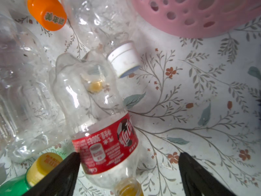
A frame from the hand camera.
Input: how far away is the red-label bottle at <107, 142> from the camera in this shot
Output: approx. 9.0 centimeters
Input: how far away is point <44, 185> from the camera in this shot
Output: approx. 6.1 centimeters
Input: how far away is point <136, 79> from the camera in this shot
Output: approx. 14.6 centimeters
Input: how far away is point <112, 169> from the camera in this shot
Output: approx. 9.2 centimeters
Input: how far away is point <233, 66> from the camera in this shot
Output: approx. 13.9 centimeters
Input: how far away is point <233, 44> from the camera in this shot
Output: approx. 13.8 centimeters
